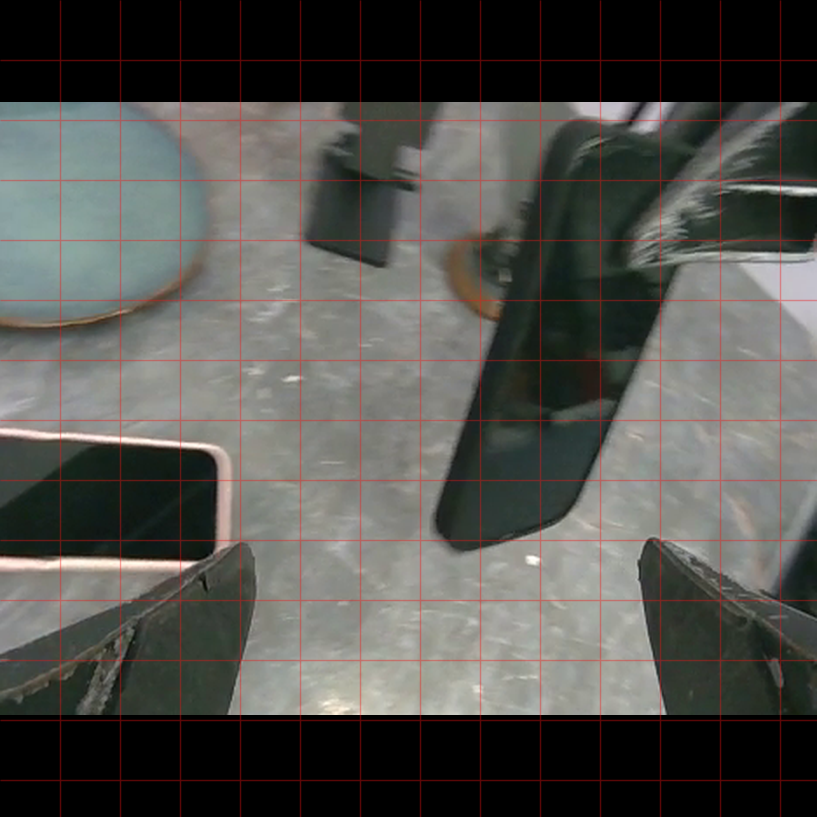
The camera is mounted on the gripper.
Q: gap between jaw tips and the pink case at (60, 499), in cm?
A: 29.5 centimetres
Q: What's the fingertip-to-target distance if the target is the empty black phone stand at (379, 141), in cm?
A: 41.1 centimetres
